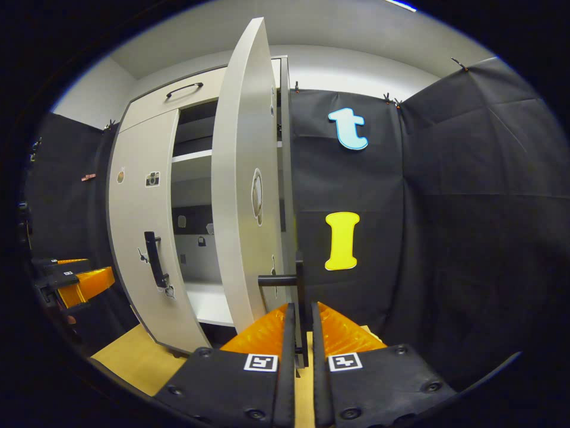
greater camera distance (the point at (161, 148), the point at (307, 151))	point at (307, 151)
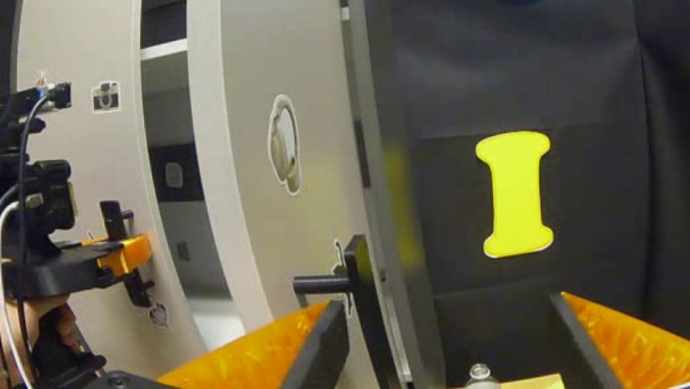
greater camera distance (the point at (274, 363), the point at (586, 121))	point at (586, 121)
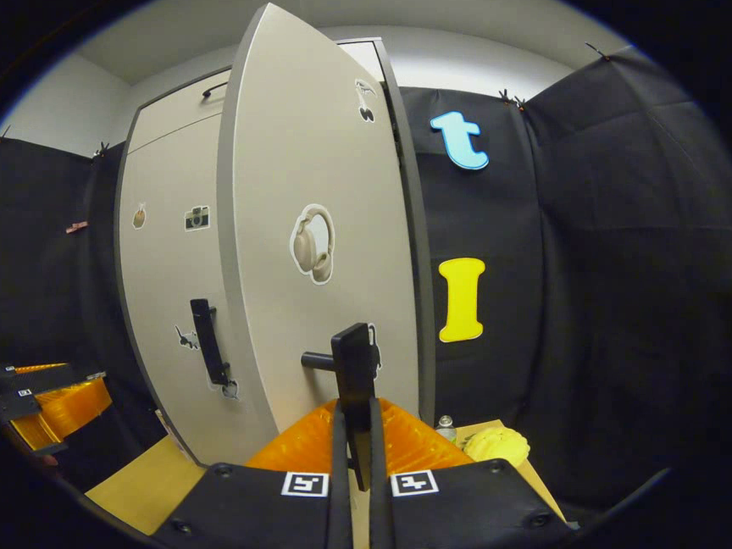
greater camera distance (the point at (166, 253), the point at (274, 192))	point at (166, 253)
